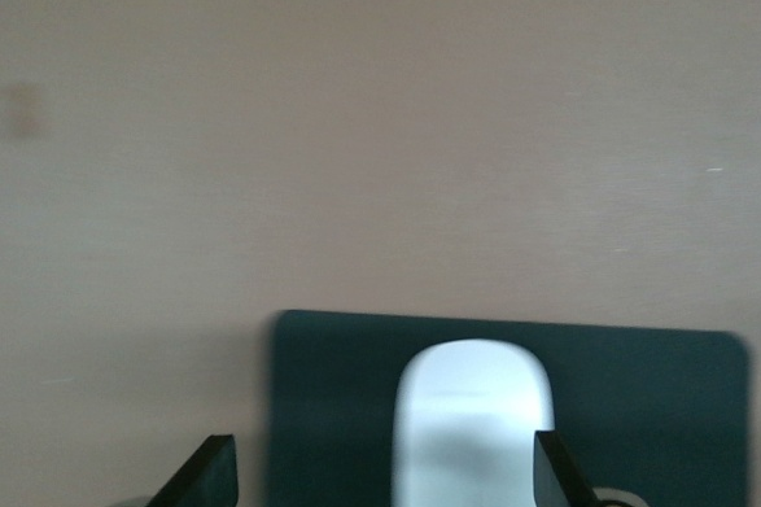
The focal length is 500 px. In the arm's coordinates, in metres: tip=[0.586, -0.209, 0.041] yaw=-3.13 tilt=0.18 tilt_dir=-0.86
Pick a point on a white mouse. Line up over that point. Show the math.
White mouse: pixel (469, 441)
Spot straight below the gripper: (405, 408)
Error right in the picture ≈ 0.026 m
Error up in the picture ≈ -0.012 m
Picture right, in the arm's axes = (cos(yaw), sin(yaw)) = (cos(-3.13), sin(-3.13)) = (-1.000, -0.012)
Picture up, in the arm's axes = (-sin(yaw), cos(yaw)) = (0.012, -1.000)
Move = error right · picture right + error up · picture up = 0.026 · (-1.000, -0.012) + (-0.012) · (0.012, -1.000) = (-0.026, 0.012) m
Target = tip + move = (0.586, -0.209) + (-0.026, 0.012) = (0.560, -0.197) m
Distance to move = √((-0.026)² + 0.012²) = 0.029 m
Lined up to begin with (within 0.02 m)? 0.029 ≥ 0.02, so no
